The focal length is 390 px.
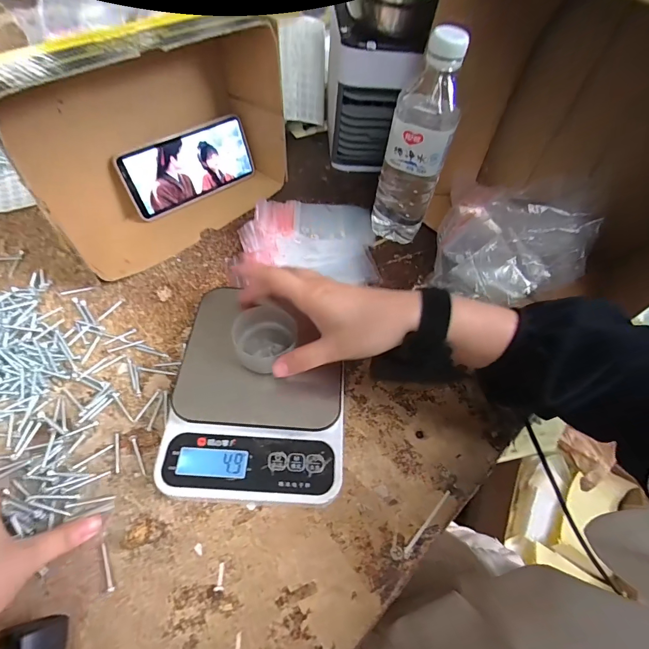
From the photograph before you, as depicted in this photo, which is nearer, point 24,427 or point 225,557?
point 225,557

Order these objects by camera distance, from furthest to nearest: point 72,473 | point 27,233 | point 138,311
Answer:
point 27,233 → point 138,311 → point 72,473

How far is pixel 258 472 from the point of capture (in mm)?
303

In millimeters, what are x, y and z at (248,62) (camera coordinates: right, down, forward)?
(-86, -296, 435)

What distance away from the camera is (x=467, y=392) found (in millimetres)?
376

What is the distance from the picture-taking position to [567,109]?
43.1cm

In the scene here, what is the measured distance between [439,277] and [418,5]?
29.6cm

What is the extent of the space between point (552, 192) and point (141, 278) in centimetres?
50.7

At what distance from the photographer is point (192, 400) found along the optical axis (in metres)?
0.318

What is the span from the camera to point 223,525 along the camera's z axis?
29.8 centimetres

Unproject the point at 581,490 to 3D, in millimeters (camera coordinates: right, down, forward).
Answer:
(550, 355, 825)

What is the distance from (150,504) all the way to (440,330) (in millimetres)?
261

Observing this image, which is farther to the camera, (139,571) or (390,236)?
(390,236)

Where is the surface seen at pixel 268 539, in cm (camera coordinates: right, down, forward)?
(-4.2, 16.4, 29.4)

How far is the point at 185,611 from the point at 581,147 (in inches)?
23.46

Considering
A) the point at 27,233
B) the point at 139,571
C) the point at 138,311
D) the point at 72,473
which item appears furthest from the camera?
the point at 27,233

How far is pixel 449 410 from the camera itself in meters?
0.365

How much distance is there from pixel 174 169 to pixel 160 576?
1.375ft

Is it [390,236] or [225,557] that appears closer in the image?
[225,557]

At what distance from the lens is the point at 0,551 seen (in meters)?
0.225

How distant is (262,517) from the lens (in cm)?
30.2

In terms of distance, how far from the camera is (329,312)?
29.4 cm

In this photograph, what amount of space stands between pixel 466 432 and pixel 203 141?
0.446 meters
